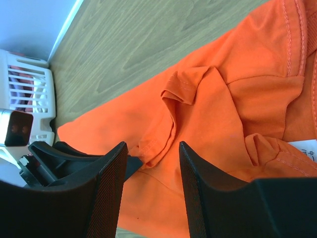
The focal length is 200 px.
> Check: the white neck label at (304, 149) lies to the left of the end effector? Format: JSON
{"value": false}
